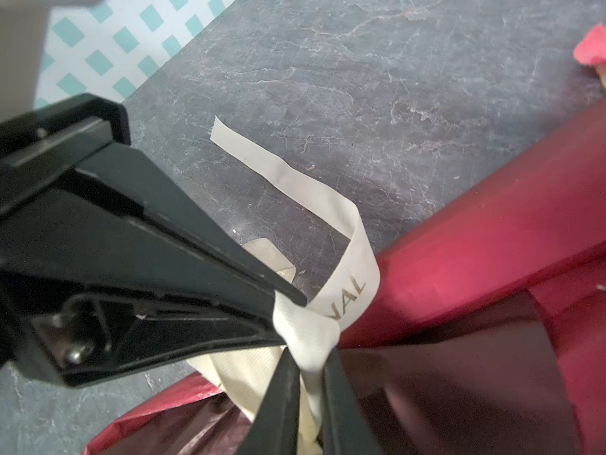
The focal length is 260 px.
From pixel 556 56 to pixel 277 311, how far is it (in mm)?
288

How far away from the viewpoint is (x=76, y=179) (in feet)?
0.239

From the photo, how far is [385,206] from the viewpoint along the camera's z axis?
19.8 cm

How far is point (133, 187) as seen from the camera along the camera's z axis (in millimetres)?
78

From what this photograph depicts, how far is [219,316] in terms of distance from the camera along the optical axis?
84mm

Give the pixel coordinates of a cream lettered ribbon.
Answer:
(350,252)

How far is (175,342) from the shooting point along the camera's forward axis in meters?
0.093

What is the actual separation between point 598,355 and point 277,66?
36.1 cm

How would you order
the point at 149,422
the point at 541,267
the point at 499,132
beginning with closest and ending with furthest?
the point at 541,267, the point at 149,422, the point at 499,132

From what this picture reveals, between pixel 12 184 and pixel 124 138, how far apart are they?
5.2 cm

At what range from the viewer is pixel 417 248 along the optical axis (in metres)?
0.128

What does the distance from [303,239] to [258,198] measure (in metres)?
0.065

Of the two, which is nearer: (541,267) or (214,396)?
(541,267)

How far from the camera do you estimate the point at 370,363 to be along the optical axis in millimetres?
109

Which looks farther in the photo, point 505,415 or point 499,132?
point 499,132

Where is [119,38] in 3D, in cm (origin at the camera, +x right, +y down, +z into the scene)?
(-32.6, -31.6, 45.2)

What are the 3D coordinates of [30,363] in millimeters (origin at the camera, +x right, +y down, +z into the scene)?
(-79, 37, 79)

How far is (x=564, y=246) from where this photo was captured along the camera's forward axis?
97 mm
